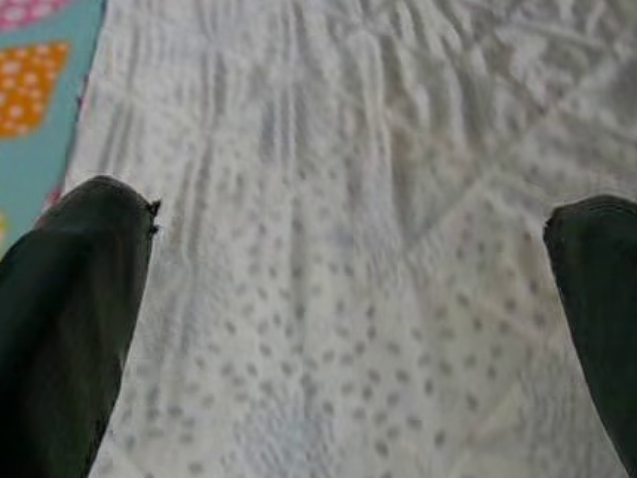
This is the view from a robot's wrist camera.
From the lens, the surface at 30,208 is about 0.442 m away.
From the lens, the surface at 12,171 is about 0.467 m away.
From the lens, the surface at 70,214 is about 0.082 m away.
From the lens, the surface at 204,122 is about 0.486 m away.
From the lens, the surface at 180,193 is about 0.442 m away.
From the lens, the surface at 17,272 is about 0.067 m away.
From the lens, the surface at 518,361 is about 0.351 m away.
